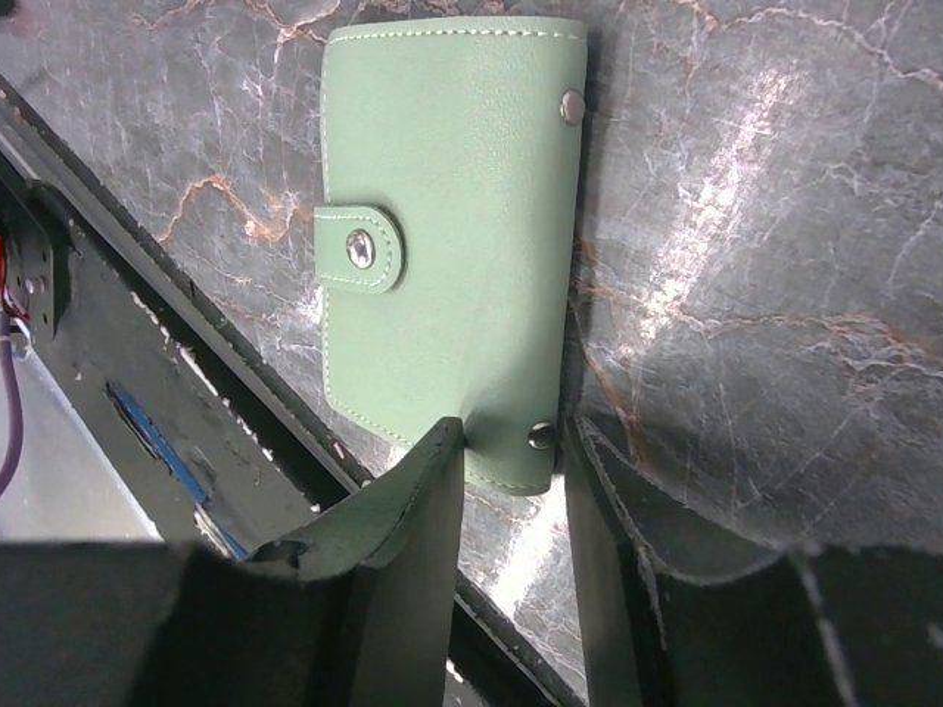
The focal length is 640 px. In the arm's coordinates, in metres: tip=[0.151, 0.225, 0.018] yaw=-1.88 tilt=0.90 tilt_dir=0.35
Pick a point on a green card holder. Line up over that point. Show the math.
Green card holder: pixel (451, 95)
Going straight down, the gripper lands at: (515, 428)
Gap right in the image ≈ -0.011 m
Gap up in the image ≈ 0.074 m
Image right, in the arm's axes = (cos(yaw), sin(yaw)) = (cos(-1.88), sin(-1.88)) = (-0.304, -0.953)
Image up, in the arm's axes = (-sin(yaw), cos(yaw)) = (0.953, -0.304)
Move = gap right · image right + gap up · image up = -0.011 · (-0.304, -0.953) + 0.074 · (0.953, -0.304) = (0.074, -0.012) m
Target = tip + move = (0.151, 0.225) + (0.074, -0.012) = (0.225, 0.213) m
Length of the move = √(0.074² + (-0.012)²) = 0.075 m
Lined up before the move (within 0.02 m)? 0.075 ≥ 0.02, so no
